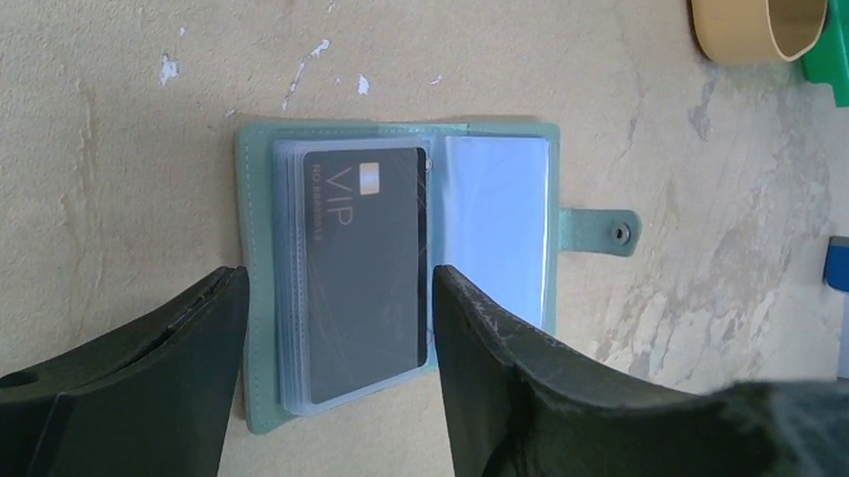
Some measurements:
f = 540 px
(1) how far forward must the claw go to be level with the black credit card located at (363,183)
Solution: 5 cm
